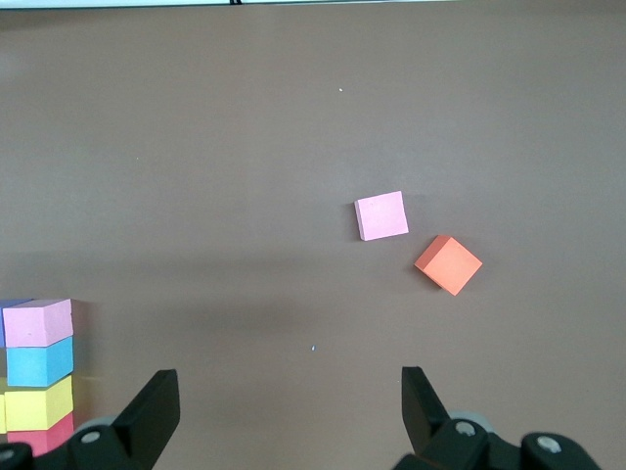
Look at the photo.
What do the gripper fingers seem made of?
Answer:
Black plastic or coated metal
What's the distance to the loose pink block at (381, 216) from the camera position?
Answer:
Approximately 537 mm.
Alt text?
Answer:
A gripper hovers over a plain grey surface with colorful blocks, some stacked and some lying apart.
Check whether the distance from the camera to the orange block at (449, 265) is below 300 mm.
Answer:
No.
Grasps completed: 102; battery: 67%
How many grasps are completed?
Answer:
102 grasps
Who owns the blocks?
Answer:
The photo can't show who owns them.
